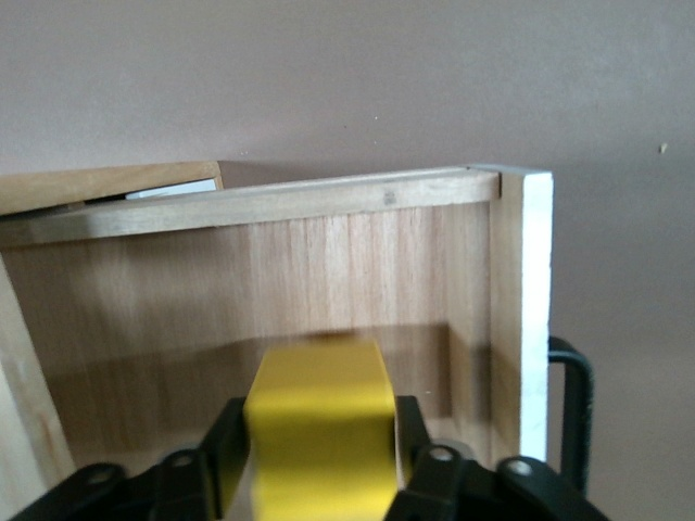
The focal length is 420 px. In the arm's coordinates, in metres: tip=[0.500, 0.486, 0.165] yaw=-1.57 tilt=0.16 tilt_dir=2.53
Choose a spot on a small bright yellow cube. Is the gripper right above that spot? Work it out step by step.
Small bright yellow cube: at (318, 426)
Going straight down, the gripper lands at: (322, 415)
Gap right in the image ≈ 0.003 m
Gap up in the image ≈ 0.014 m (measured parallel to the ground, though from here the point appears below the landing spot)
Image right, in the arm's axes = (cos(yaw), sin(yaw)) = (cos(-1.57), sin(-1.57)) = (0.001, -1.000)
Image up, in the arm's axes = (-sin(yaw), cos(yaw)) = (1.000, 0.001)
Move = gap right × image right + gap up × image up = 0.003 × (0.001, -1.000) + 0.014 × (1.000, 0.001) = (0.014, -0.003) m
New position = tip + move = (0.500, 0.486) + (0.014, -0.003) = (0.514, 0.483) m
Length of the move = √(0.014² + (-0.003)²) = 0.014 m
Lined up (within 0.02 m)? 0.014 < 0.02, so yes
